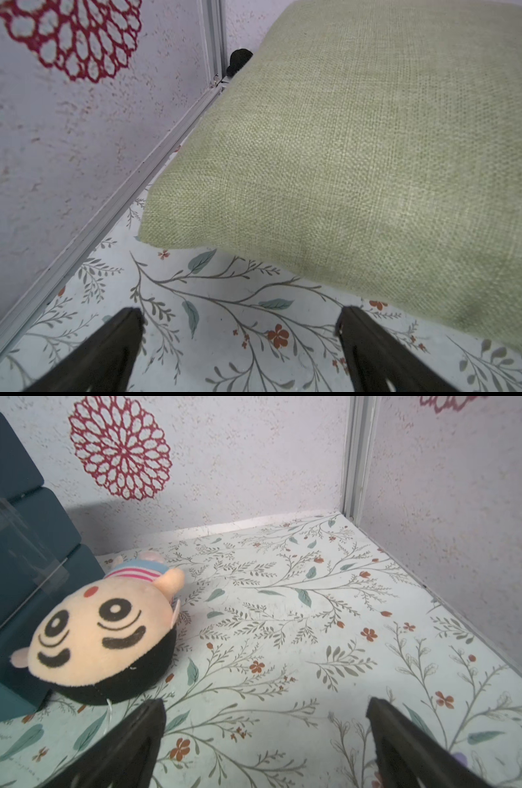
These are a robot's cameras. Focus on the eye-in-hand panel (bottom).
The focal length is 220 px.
1. The round peach plush toy at (98, 640): left or right of the hand?
left
2. Give me the depth of the round peach plush toy at (98, 640).
approximately 17.3 centimeters
